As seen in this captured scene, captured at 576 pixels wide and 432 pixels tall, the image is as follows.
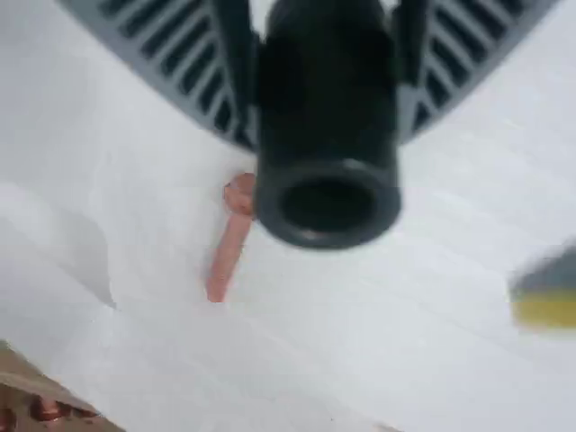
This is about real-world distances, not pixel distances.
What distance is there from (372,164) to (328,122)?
0.034 ft

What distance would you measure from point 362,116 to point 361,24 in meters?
0.022

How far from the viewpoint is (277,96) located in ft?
0.252

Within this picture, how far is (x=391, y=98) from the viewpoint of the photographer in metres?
0.077

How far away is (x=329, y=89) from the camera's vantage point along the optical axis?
72 mm

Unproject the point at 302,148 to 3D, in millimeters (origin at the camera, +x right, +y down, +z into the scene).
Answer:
(1, -12, 69)

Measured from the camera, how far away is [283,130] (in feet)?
0.240

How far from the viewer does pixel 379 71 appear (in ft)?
0.253

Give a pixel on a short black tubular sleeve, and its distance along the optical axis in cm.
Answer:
[329, 166], 6.8 cm

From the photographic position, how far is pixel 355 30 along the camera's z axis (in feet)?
0.259

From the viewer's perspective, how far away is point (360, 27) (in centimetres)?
8.0

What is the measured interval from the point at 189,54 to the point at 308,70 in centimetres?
2.2

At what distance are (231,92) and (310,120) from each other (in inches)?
0.63

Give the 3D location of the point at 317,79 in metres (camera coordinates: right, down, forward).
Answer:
(0.003, -0.025, 0.074)

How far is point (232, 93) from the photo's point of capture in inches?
2.94
